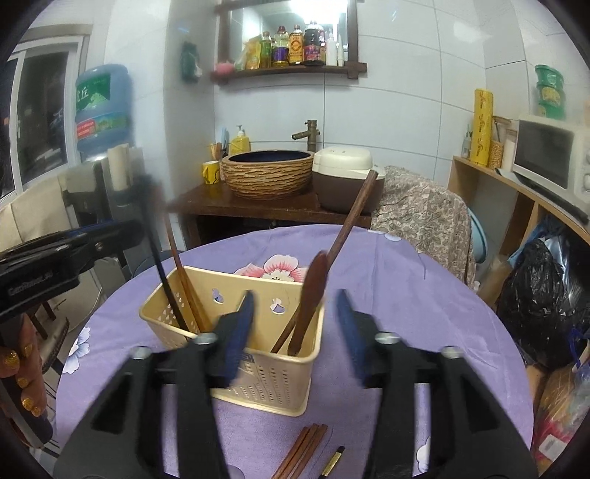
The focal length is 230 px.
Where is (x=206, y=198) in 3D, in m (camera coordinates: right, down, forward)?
(-0.360, -0.157, 0.856)

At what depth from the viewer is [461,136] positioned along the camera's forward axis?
855mm

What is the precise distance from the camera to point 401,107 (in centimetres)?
87.3

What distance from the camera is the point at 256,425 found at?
0.187m

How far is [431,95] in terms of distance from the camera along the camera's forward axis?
80.1 cm

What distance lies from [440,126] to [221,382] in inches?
49.43

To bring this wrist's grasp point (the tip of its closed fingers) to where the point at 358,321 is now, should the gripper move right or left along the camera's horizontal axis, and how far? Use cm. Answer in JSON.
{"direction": "right", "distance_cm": 2.6}

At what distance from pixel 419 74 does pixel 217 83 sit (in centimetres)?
104.1

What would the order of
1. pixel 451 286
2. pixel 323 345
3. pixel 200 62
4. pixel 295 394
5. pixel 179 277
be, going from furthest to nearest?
pixel 200 62
pixel 451 286
pixel 323 345
pixel 179 277
pixel 295 394

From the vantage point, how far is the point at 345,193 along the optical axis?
650mm

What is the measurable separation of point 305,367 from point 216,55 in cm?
137.3

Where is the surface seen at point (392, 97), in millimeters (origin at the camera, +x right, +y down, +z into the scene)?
(465, -671, 860)

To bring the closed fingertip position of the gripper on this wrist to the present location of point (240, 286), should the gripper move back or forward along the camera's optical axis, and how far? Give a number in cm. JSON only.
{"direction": "forward", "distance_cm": 6.4}

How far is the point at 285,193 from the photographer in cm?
79.8

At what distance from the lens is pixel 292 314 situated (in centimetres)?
19.4

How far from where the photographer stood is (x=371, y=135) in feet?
3.202

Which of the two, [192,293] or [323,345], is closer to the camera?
[192,293]

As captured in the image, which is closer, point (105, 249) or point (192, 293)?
point (105, 249)

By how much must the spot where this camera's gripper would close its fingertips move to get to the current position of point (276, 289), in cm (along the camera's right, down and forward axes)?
(-1.7, 0.7, 5.8)

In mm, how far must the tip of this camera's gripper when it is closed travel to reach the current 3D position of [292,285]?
54

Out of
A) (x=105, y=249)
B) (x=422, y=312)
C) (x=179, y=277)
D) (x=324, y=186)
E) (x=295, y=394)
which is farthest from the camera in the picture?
(x=324, y=186)

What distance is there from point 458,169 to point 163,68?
1452 mm

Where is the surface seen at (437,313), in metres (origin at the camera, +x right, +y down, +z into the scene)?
(0.242, 0.129, 0.315)

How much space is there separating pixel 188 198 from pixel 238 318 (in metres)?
0.906

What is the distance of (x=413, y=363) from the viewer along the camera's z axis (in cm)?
6.2

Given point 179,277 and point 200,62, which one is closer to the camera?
point 179,277

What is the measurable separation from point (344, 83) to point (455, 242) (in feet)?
2.779
